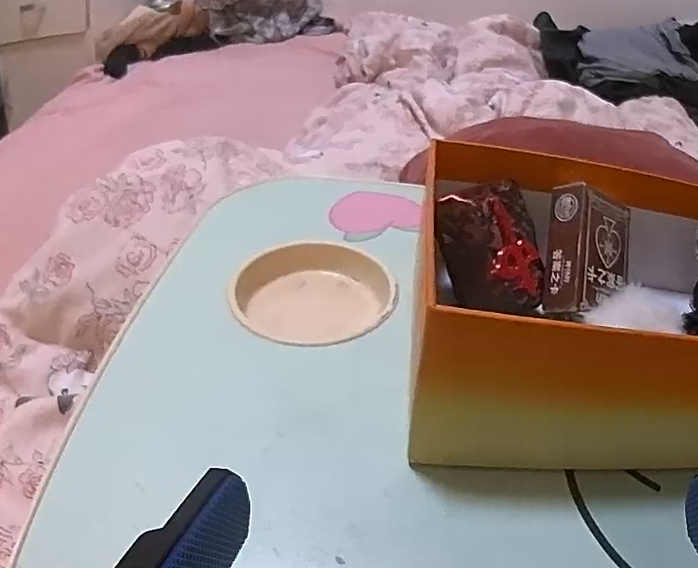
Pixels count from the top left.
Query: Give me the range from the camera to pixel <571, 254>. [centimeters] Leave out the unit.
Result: 20
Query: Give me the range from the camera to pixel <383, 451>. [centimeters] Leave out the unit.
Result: 18
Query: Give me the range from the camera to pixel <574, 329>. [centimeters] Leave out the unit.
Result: 13
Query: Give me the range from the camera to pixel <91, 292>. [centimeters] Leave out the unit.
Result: 33
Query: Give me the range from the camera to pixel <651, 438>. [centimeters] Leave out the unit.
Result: 15
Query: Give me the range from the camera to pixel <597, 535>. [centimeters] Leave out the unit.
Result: 14
